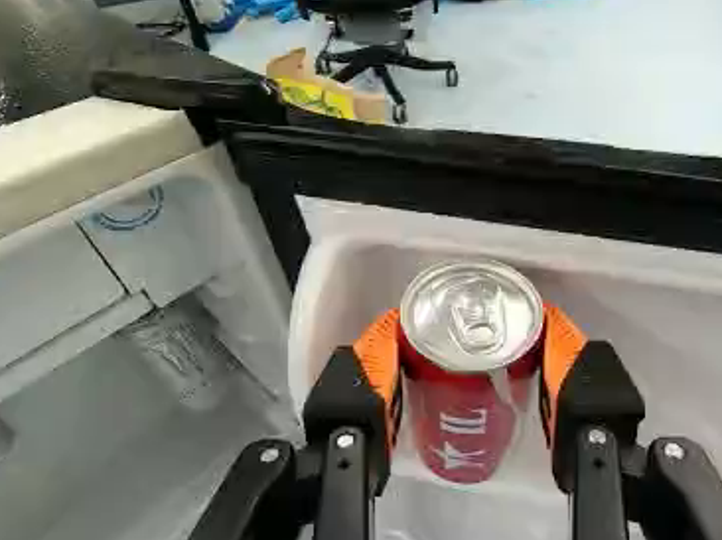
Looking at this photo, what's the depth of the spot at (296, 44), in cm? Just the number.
245.0
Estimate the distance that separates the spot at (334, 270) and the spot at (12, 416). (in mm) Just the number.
540
